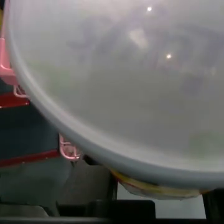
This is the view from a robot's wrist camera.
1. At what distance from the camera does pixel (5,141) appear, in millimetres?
938 millimetres or so.
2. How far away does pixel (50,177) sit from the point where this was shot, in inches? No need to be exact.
Depth: 39 inches.
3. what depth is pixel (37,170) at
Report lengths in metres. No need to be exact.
The camera is 1.00 metres from pixel (37,170).
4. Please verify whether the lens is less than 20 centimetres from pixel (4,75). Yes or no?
No.
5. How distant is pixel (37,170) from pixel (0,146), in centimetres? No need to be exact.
19 centimetres
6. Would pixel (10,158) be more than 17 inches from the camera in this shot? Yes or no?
Yes.
